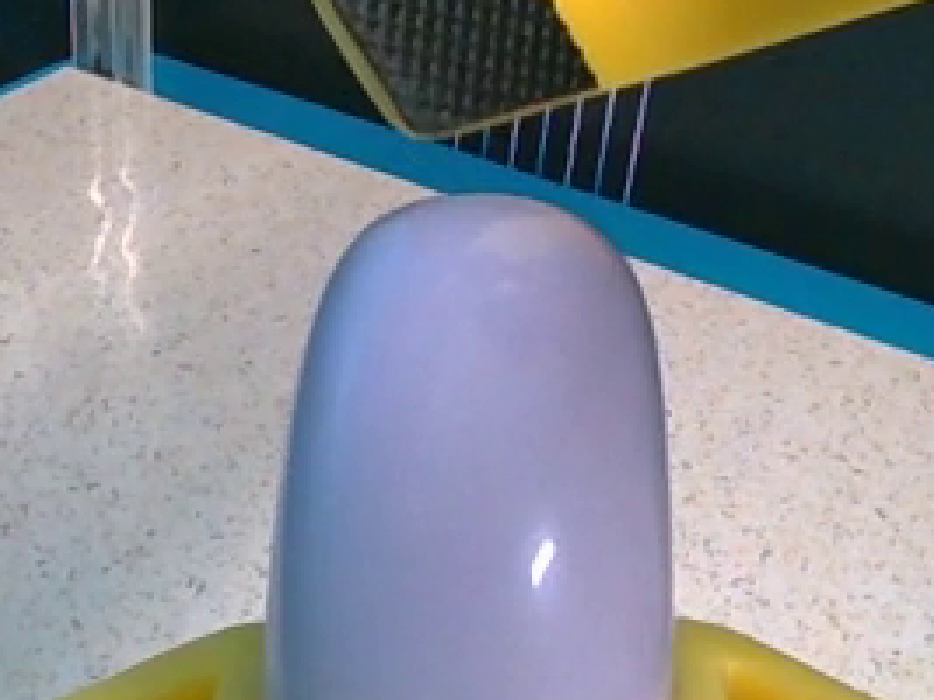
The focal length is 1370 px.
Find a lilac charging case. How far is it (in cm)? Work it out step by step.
Location: (470, 600)
Edge pixels: (267, 618), (672, 629)
Size in pixels = √((672 − 267)² + (629 − 618)²) = 405 px
Actual size ≈ 1.9 cm
Depth = focal length × actual size ÷ size in pixels = 1370 × 1.9 ÷ 405 = 6.4 cm
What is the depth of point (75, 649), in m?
0.451
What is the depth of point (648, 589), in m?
0.064
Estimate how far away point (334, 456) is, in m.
0.064
